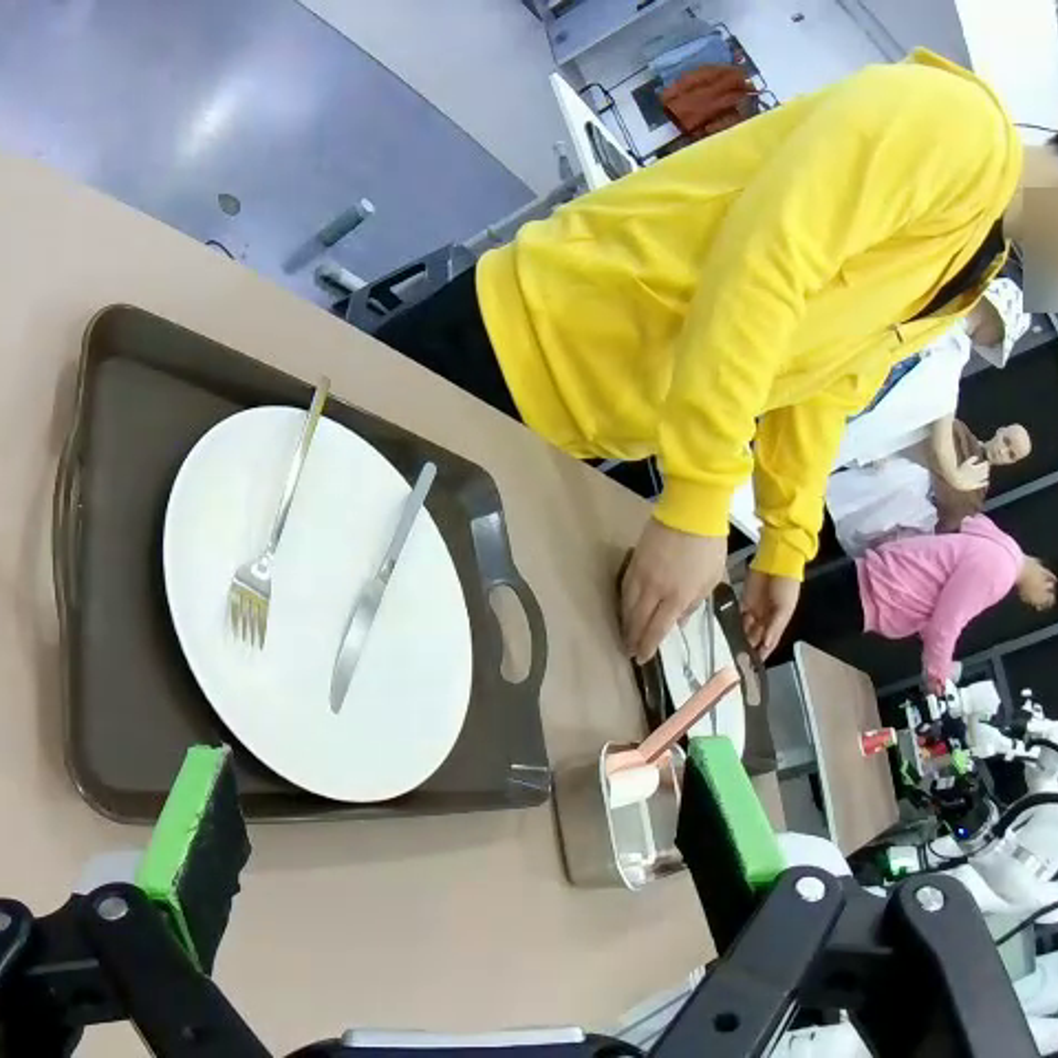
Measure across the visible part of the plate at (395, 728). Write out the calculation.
True span ~ 25.3 cm
Edges: (230, 417), (404, 793)
Apparent span = sqrt((404 - 230)**2 + (793 - 417)**2) = 414 px
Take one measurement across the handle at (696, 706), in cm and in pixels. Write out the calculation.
True span ~ 10.5 cm
Edges: (644, 755), (734, 671)
Apparent span = sqrt((734 - 644)**2 + (755 - 671)**2) = 123 px
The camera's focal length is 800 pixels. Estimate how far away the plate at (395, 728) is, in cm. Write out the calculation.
Depth = focal length * true span / apparent span = 800 * 25.3 / 414 = 48.9 cm
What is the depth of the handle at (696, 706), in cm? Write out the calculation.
Depth = focal length * true span / apparent span = 800 * 10.5 / 123 = 68.3 cm
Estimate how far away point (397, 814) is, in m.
0.480
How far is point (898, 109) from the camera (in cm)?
62.0
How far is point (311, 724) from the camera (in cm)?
45.2
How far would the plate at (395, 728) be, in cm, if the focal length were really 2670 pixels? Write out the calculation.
Depth = focal length * true span / apparent span = 2670 * 25.3 / 414 = 163.2 cm
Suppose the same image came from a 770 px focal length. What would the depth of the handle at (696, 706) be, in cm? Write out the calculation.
Depth = focal length * true span / apparent span = 770 * 10.5 / 123 = 65.7 cm
